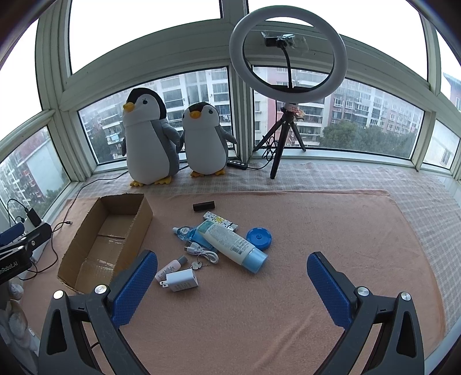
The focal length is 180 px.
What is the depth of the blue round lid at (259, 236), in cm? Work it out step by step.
Actual size ≈ 5.0 cm
Edges: (250, 229), (270, 245)
Size in the image = √((270 − 250)² + (245 − 229)²) = 26 px
Distance from the camera = focal length × actual size / size in the image = 180 × 5.0 / 26 = 34.6 cm
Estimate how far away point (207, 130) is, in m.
0.445
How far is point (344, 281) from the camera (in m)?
0.068
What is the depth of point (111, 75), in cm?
34.9
